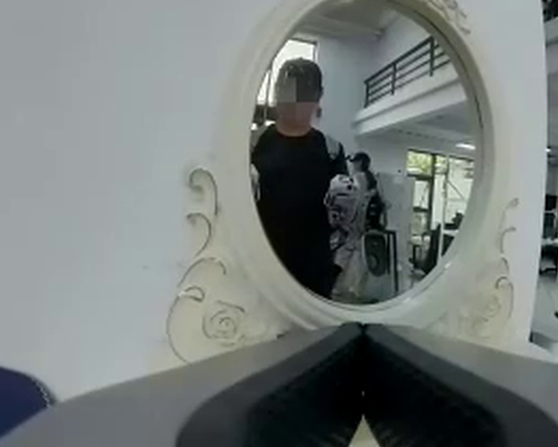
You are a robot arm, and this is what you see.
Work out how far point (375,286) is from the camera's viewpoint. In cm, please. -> about 52.6 centimetres
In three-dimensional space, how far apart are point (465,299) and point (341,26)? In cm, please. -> about 54.7 centimetres
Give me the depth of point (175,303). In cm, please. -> about 46.4 centimetres
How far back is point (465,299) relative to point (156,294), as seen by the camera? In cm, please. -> about 7.7 centimetres
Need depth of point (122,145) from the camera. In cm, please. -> about 43.4 centimetres
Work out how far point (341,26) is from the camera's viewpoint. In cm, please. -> about 45.9 centimetres
